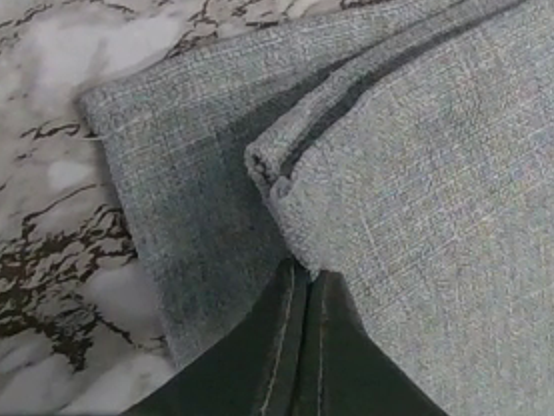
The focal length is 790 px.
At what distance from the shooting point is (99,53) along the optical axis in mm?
146

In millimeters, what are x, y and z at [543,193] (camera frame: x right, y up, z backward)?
(67, 4, -193)

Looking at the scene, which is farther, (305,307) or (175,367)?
(175,367)

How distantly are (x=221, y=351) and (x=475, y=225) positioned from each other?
0.337ft

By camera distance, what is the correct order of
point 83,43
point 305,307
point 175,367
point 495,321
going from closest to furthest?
point 305,307
point 83,43
point 175,367
point 495,321

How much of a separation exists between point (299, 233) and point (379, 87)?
0.117 ft

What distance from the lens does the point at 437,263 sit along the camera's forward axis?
0.184 metres

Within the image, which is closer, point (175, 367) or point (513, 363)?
point (175, 367)

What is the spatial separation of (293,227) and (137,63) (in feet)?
0.145

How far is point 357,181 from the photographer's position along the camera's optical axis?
0.169 meters

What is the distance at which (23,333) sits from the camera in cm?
15.2

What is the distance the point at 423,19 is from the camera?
171 millimetres

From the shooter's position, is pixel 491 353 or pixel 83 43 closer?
pixel 83 43

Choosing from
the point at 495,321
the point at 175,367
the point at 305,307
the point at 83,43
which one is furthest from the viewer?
the point at 495,321

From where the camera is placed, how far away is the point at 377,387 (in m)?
0.087

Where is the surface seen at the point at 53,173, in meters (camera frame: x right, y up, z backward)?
(-0.041, 0.006, -0.147)

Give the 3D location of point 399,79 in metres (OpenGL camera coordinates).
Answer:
(0.027, 0.028, -0.168)

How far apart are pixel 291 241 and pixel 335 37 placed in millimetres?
43

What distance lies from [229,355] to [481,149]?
104 millimetres

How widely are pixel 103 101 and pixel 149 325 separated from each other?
0.152 ft

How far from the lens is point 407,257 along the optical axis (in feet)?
0.590

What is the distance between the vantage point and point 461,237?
18.5cm

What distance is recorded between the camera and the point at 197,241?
0.528 ft
